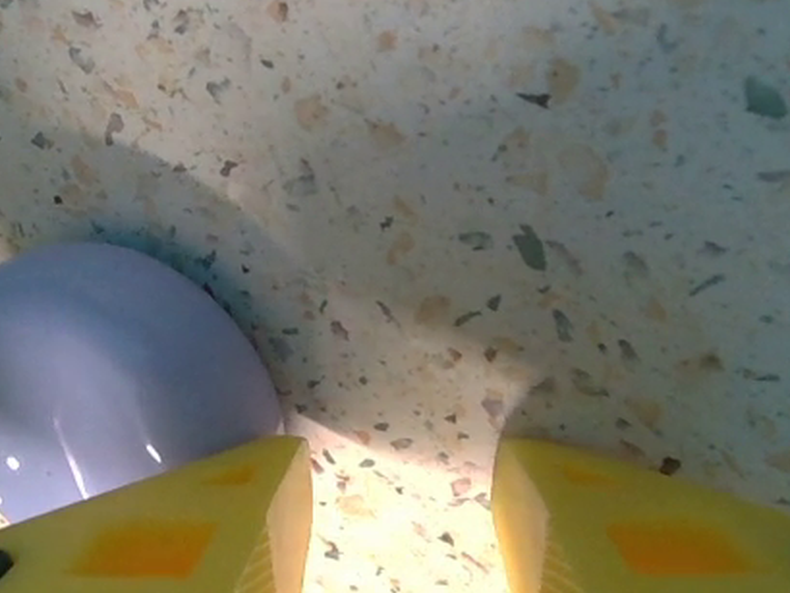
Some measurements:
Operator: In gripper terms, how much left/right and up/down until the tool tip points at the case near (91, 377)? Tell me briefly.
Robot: Adjust 3.7 cm left and 1.4 cm up.
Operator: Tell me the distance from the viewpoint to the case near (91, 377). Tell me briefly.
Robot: The camera is 8.8 cm from the case near (91, 377).
